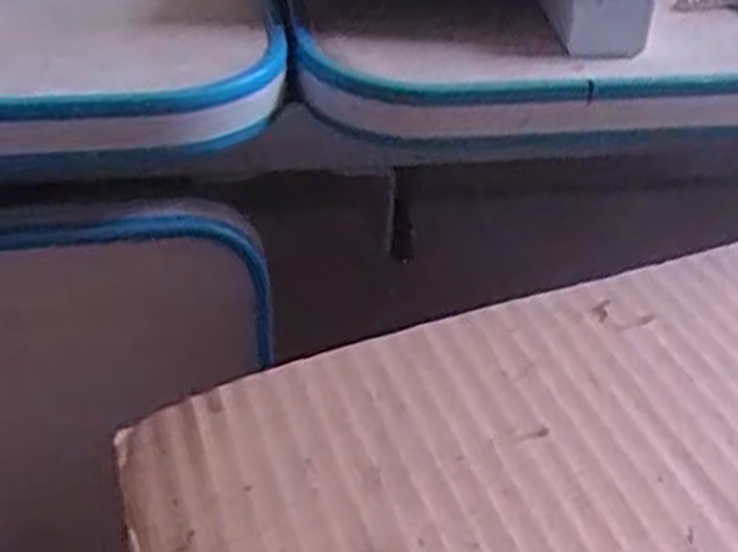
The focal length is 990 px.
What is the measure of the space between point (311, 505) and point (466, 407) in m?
0.052

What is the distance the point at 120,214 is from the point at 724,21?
239 millimetres

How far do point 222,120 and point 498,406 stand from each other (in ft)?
0.414

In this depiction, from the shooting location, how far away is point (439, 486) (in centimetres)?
25.3

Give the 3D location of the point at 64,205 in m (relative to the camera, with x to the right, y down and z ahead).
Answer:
(-0.100, -0.023, 0.335)

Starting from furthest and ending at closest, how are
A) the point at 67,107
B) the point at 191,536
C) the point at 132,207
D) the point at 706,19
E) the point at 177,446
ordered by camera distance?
the point at 706,19 > the point at 132,207 > the point at 67,107 > the point at 177,446 > the point at 191,536

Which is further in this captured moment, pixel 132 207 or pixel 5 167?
pixel 132 207

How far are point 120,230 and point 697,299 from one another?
190mm

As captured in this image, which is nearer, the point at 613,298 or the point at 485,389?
the point at 485,389

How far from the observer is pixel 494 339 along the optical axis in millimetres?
293

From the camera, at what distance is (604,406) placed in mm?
270

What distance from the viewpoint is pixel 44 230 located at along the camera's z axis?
0.333 metres

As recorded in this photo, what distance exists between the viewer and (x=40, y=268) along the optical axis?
0.338 metres

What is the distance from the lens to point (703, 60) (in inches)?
13.62

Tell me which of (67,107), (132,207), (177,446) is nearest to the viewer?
(177,446)

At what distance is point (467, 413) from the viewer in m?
0.272

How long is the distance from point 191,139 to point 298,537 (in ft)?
0.444

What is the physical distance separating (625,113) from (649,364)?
0.094 meters

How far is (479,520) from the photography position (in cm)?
24.3

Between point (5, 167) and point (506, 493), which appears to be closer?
point (506, 493)

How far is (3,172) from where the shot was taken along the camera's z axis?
312 mm

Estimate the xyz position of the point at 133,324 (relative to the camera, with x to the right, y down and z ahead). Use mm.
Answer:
(-85, 18, 367)

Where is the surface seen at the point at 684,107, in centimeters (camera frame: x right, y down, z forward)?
(10.7, -5.8, 33.2)
